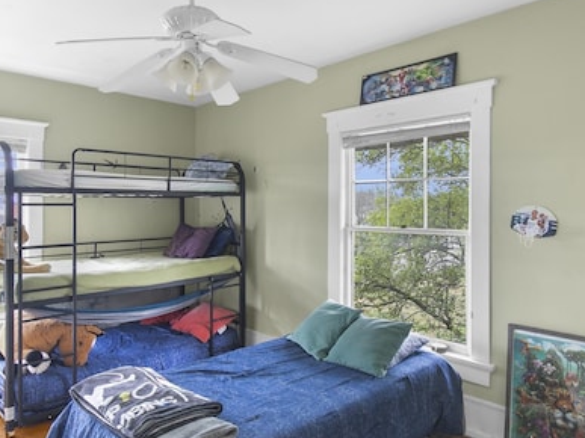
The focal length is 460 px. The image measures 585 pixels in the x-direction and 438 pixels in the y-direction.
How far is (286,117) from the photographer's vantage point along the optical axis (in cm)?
389

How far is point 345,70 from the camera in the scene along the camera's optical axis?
3.45 meters

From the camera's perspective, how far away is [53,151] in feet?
12.4

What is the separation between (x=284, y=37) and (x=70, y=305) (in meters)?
2.32

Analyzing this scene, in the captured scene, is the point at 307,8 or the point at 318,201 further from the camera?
the point at 318,201

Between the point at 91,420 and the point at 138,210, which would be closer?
the point at 91,420

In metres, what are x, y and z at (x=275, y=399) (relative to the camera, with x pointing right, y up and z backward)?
(-0.08, -0.85, -2.18)

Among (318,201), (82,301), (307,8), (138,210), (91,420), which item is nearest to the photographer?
(91,420)

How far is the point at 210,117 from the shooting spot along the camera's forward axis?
4632 mm

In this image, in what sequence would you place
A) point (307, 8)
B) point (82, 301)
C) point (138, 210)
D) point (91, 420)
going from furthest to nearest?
point (138, 210)
point (82, 301)
point (307, 8)
point (91, 420)

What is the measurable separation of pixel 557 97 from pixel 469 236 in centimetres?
90

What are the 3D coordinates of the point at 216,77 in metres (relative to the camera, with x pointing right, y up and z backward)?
(-0.37, 0.68, -2.15)

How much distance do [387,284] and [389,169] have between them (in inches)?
33.0

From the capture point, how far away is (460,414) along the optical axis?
277cm

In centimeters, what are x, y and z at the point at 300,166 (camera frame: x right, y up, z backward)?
(6, 44, -380)

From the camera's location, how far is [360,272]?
352cm

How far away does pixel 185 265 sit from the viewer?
3.61m

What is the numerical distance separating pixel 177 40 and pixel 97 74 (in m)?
1.97

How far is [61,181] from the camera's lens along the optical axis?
9.48ft

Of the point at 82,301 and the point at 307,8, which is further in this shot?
the point at 82,301

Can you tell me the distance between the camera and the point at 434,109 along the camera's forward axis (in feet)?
9.70

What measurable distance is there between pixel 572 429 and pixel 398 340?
919mm

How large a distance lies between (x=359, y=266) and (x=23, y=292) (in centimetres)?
232
